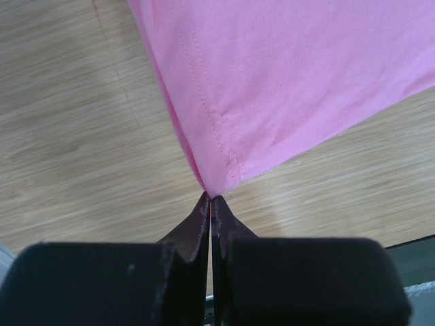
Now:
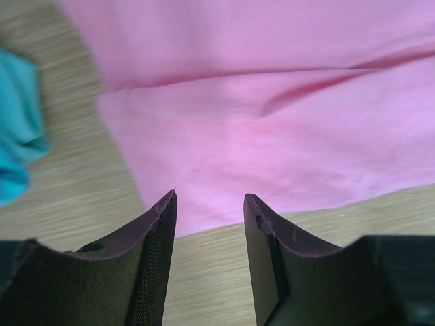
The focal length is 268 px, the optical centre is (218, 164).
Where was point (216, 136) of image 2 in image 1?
out of view
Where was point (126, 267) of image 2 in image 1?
on the gripper
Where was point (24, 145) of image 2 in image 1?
out of view
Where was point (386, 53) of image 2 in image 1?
out of view
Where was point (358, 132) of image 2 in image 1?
out of view
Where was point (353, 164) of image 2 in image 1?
out of view
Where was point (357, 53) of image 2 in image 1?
out of view
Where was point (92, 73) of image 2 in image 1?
out of view
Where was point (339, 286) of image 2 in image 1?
on the gripper
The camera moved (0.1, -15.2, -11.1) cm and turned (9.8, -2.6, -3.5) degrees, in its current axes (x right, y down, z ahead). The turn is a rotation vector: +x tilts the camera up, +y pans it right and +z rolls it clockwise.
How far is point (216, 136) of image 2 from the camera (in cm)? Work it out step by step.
Match in image 1: out of view, so can't triangulate
Depth by eye ≈ 21.6 cm
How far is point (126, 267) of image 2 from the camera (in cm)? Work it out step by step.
Match in image 1: it moves with the camera, so can't triangulate
Depth by eye ≈ 6.0 cm
